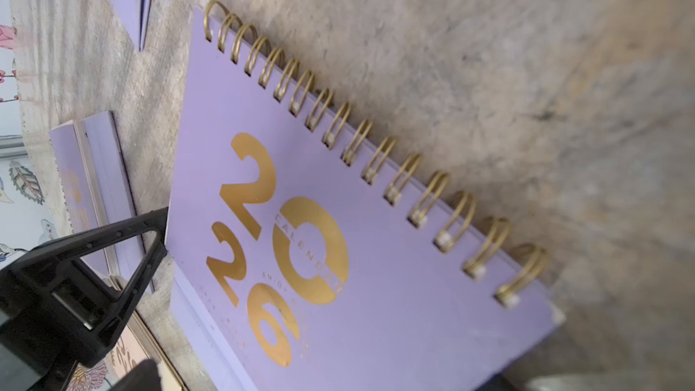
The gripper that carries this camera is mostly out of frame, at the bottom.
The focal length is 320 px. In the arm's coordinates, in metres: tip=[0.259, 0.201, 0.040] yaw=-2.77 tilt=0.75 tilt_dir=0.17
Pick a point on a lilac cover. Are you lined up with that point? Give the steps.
Lilac cover: at (413, 336)
Where the gripper would land if it went straight down: (353, 351)
Offset right in the picture ≈ 0.019 m
Offset up in the picture ≈ 0.015 m
Picture right, in the arm's axes = (cos(yaw), sin(yaw)) = (cos(-2.77), sin(-2.77)) = (-0.932, -0.363)
Picture up, in the arm's axes = (-sin(yaw), cos(yaw)) = (0.363, -0.932)
Move = offset right × picture right + offset up × picture up = 0.019 × (-0.932, -0.363) + 0.015 × (0.363, -0.932) = (-0.012, -0.021) m
New position = tip + move = (0.259, 0.201) + (-0.012, -0.021) = (0.247, 0.180) m
Distance to move = √((-0.012)² + (-0.021)²) = 0.024 m
Lined up (within 0.02 m)? 0.024 ≥ 0.02, so no
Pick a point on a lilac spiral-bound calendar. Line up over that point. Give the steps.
Lilac spiral-bound calendar: at (352, 308)
Where the gripper would land if it went straight down: (353, 351)
Offset right in the picture ≈ -0.001 m
Offset up in the picture ≈ 0.014 m
Picture right, in the arm's axes = (cos(yaw), sin(yaw)) = (cos(-2.77), sin(-2.77)) = (-0.932, -0.363)
Picture up, in the arm's axes = (-sin(yaw), cos(yaw)) = (0.363, -0.932)
Move = offset right × picture right + offset up × picture up = -0.001 × (-0.932, -0.363) + 0.014 × (0.363, -0.932) = (0.006, -0.013) m
New position = tip + move = (0.259, 0.201) + (0.006, -0.013) = (0.265, 0.188) m
Distance to move = √(0.006² + (-0.013)²) = 0.014 m
Lined up already (within 0.02 m)? 0.014 < 0.02, so yes
